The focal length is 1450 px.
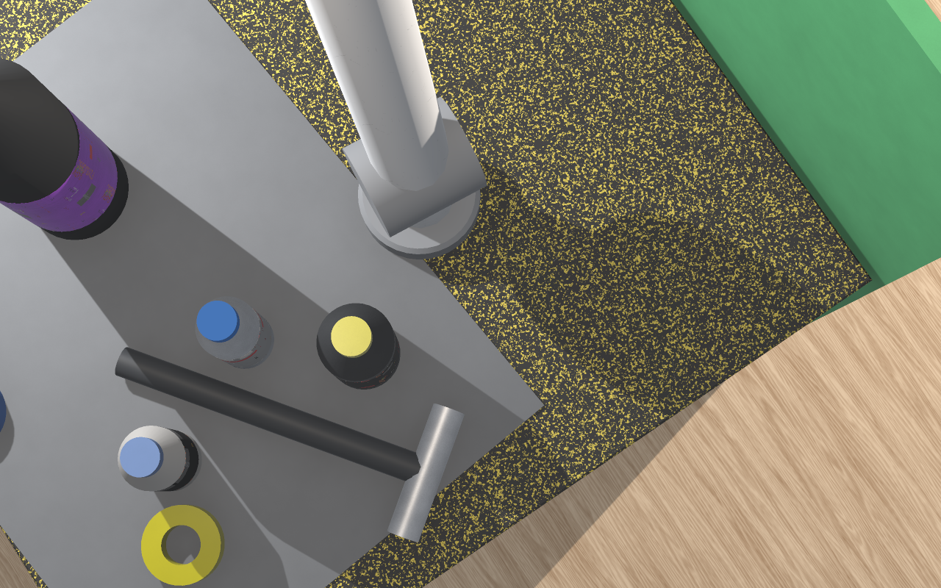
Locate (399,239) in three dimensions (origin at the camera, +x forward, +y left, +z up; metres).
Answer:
(1.186, 0.058, 0.044)

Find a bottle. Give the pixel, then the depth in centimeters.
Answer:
[234, 332], 107.7 centimeters

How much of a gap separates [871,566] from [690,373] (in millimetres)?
763

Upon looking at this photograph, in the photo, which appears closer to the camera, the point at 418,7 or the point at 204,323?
the point at 204,323

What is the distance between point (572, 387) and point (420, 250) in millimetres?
171

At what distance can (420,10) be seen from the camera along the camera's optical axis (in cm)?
125.1

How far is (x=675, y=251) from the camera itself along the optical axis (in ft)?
4.010

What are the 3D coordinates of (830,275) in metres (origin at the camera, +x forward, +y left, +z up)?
(1.219, -0.303, 0.016)

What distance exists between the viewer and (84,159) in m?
1.090

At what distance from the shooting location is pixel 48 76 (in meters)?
1.241

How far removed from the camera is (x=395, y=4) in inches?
32.24

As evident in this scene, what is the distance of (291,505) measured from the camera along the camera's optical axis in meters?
1.191

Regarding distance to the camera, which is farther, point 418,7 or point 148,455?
point 418,7

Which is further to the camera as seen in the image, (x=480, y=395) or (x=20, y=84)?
(x=480, y=395)

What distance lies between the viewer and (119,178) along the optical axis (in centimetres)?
119.6

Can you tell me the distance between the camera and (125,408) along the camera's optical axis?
3.945ft

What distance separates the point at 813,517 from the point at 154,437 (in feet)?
3.350

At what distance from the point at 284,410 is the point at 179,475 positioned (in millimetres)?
103
